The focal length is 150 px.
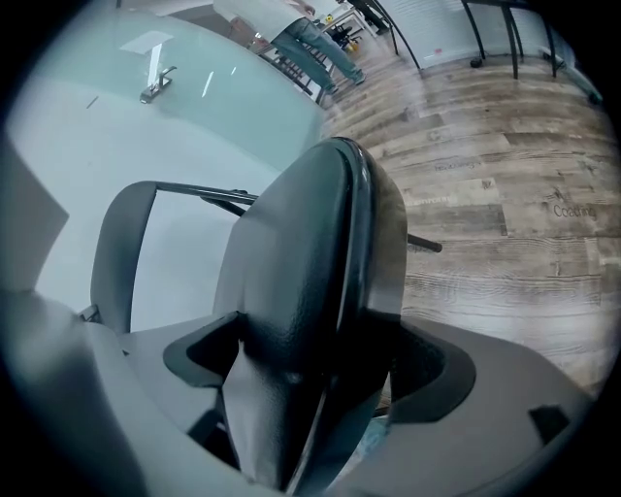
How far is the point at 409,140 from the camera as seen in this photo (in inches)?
19.01

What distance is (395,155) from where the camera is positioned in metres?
0.53

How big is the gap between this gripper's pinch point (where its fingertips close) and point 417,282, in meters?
0.44

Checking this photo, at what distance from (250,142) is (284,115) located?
36.8cm

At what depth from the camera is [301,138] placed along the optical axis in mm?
912

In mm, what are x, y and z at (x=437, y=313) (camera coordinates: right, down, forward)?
(360, 190, 318)

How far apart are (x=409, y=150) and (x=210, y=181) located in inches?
36.29

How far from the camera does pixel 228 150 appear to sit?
65.0cm

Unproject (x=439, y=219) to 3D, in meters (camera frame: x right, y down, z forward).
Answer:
(0.405, -0.084, 0.371)

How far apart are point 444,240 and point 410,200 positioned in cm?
18.4

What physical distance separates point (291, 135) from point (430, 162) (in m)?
0.86

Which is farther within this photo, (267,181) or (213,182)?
(267,181)

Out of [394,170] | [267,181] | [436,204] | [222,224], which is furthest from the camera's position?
[267,181]

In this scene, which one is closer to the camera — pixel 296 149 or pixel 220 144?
pixel 220 144

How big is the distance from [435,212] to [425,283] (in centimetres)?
23.2

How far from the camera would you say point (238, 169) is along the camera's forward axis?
0.69 m

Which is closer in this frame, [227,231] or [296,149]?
[227,231]

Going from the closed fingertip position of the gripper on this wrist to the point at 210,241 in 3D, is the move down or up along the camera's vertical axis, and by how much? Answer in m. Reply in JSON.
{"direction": "up", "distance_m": 0.077}

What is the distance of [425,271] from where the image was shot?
1.224 feet

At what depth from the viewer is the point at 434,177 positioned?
1.304ft

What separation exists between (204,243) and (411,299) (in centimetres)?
85.2

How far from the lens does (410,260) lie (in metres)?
0.41

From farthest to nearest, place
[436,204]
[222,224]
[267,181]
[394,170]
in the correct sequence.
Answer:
[267,181] > [222,224] > [394,170] > [436,204]

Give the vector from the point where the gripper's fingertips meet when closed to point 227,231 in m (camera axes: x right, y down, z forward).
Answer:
(-0.407, -0.127, 0.563)

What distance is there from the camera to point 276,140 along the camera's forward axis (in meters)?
0.79

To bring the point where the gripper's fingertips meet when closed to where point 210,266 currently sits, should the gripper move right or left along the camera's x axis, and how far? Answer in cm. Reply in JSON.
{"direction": "left", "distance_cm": 46.9}

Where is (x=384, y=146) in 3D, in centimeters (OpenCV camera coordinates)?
(35.4, -47.9, 57.5)
